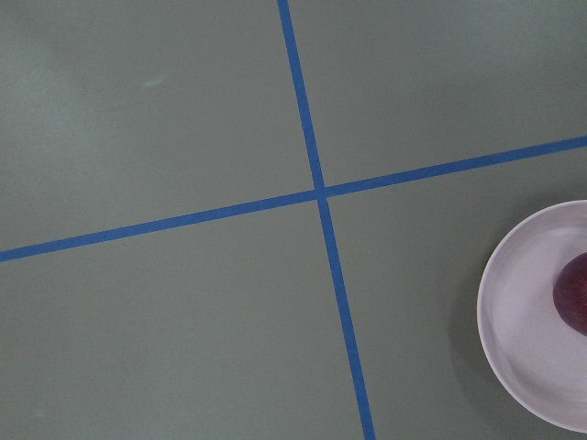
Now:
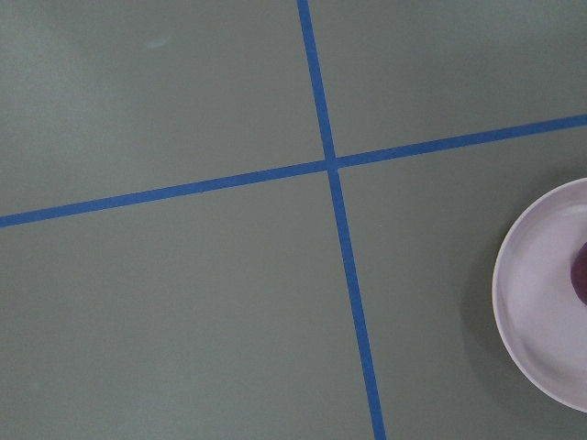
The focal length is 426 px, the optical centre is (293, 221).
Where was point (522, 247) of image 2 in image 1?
[505, 269]
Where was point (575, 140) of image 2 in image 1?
[554, 165]
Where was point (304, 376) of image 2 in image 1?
[299, 399]
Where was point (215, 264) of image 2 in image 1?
[211, 292]
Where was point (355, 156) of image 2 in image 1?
[343, 185]
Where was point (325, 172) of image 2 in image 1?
[315, 201]
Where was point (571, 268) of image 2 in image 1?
[553, 288]
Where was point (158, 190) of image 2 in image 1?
[155, 221]
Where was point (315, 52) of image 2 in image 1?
[303, 87]
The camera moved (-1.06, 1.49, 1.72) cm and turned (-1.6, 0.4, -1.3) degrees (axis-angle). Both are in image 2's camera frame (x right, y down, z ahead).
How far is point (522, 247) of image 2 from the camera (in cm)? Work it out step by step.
Same point in image 1: (505, 269)
Lens distortion: small
Without the rotation = (505, 269) rotated by (1.6, -0.4, 1.3) degrees = (500, 262)
Shift in x = 500 − 522 = -22 px
Pixels from centre = 500 − 293 = 207 px
Depth = (focal length × move right − pixels from centre × move ahead) ÷ shift = (426 × (-1.06) − 207 × 1.72) ÷ (-22) = (-451.56 − 356.04) ÷ (-22) = -807.6 ÷ (-22) = 36.7 cm
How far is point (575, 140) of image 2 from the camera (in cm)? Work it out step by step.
Same point in image 1: (554, 165)
Lens distortion: small
Without the rotation = (554, 165) rotated by (1.6, -0.4, 1.3) degrees = (552, 159)
Shift in x = 552 − 575 = -23 px
Pixels from centre = 552 − 293 = 259 px
Depth = (focal length × move right − pixels from centre × move ahead) ÷ shift = (426 × (-1.06) − 259 × 1.72) ÷ (-23) = (-451.56 − 445.48) ÷ (-23) = -897.04 ÷ (-23) = 39.0 cm
